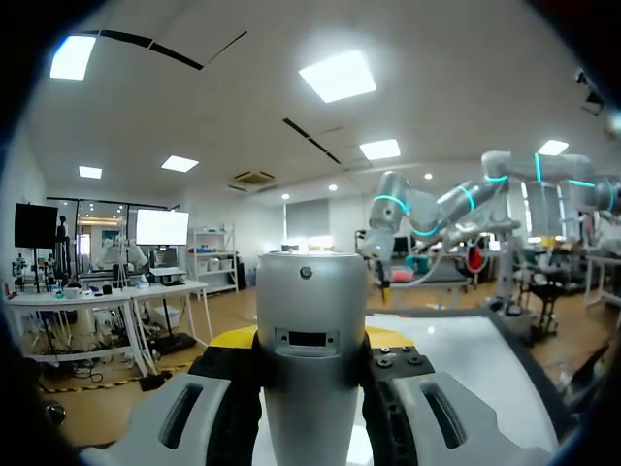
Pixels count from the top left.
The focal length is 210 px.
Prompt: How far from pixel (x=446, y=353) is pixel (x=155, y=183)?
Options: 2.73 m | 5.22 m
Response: 5.22 m

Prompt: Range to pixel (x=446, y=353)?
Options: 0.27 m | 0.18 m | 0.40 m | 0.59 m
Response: 0.40 m

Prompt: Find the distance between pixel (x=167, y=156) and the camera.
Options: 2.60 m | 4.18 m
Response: 2.60 m

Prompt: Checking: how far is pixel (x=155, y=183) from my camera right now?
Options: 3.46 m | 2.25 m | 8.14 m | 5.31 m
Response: 3.46 m

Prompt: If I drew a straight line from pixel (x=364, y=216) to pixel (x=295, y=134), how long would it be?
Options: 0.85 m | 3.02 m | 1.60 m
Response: 3.02 m

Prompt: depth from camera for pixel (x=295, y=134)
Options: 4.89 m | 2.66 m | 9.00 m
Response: 2.66 m

